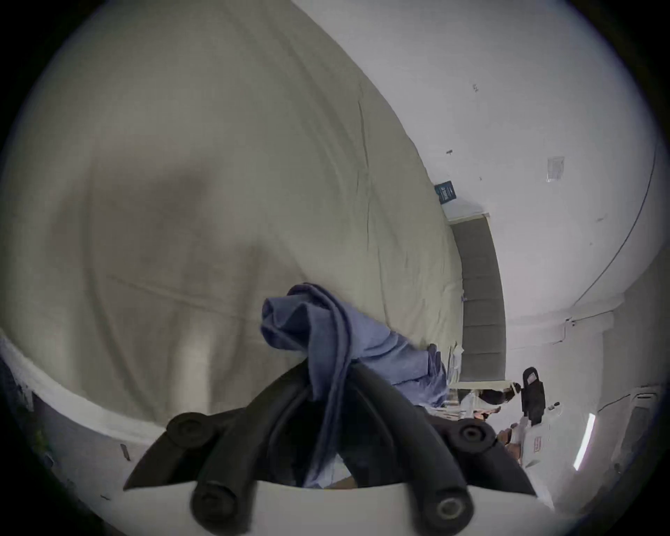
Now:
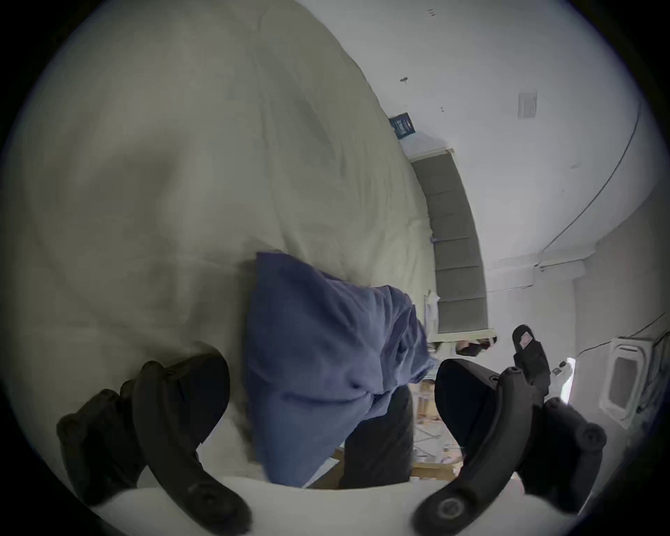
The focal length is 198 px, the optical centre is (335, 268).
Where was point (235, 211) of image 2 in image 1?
[372, 307]
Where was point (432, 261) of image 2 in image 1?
[461, 318]
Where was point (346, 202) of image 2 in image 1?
[407, 290]
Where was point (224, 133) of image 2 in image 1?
[367, 270]
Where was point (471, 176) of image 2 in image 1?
[505, 236]
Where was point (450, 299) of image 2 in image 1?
[474, 352]
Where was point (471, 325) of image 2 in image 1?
[490, 375]
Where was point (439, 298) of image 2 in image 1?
[463, 350]
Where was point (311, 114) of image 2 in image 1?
[394, 237]
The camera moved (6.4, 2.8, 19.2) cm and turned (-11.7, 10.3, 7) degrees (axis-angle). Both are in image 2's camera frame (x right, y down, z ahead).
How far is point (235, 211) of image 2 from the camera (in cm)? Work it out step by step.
Match in image 1: (372, 307)
Lens distortion: too large to triangulate
Estimated depth ≈ 10.6 cm
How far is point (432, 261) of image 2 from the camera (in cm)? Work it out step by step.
Match in image 1: (461, 318)
Lens distortion: too large to triangulate
Estimated depth ≈ 90.7 cm
